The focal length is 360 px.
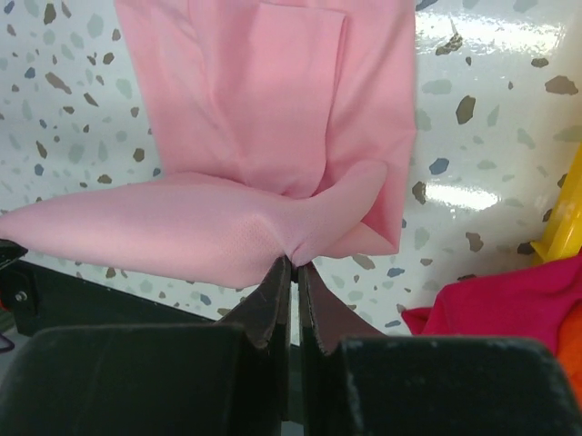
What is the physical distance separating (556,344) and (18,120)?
53.2cm

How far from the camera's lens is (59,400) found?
0.098ft

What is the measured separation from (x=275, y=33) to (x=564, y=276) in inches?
10.57

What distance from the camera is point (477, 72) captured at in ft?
0.836

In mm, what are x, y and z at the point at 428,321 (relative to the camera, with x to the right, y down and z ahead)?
(111, 83, 303)

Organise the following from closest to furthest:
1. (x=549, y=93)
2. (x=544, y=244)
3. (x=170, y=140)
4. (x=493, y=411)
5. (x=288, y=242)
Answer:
1. (x=493, y=411)
2. (x=288, y=242)
3. (x=549, y=93)
4. (x=544, y=244)
5. (x=170, y=140)

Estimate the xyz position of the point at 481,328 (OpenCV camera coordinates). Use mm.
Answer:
(131, 75, 254)

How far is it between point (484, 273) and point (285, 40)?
256 mm

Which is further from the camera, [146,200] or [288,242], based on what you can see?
[146,200]

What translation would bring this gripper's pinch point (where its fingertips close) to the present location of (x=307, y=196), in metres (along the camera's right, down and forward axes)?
(0.010, -0.041, 0.159)

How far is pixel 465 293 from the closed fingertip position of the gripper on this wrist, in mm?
171

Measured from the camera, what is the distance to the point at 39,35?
338mm

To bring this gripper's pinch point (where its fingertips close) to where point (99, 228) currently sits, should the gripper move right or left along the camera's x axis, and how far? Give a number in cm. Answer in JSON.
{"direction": "left", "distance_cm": 10.6}

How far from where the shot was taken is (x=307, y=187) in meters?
0.306

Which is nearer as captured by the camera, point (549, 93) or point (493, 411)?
point (493, 411)

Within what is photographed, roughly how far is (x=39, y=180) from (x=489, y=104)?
18.24 inches

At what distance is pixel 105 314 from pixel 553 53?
0.527 metres

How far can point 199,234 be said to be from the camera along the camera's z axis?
0.165m

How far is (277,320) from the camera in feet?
0.273

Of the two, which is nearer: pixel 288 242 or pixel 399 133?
pixel 288 242

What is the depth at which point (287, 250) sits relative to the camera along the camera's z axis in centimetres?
14.3

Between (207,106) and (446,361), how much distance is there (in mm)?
309

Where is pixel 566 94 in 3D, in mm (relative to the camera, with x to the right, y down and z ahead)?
(187, -90, 245)

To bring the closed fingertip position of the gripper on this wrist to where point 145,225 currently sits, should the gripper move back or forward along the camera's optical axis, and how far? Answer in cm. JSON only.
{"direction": "forward", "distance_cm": 3.0}

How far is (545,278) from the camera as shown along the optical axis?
0.753 ft

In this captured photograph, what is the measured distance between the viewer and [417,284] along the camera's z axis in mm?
328

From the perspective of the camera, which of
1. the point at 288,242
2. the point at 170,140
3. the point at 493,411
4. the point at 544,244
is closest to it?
the point at 493,411
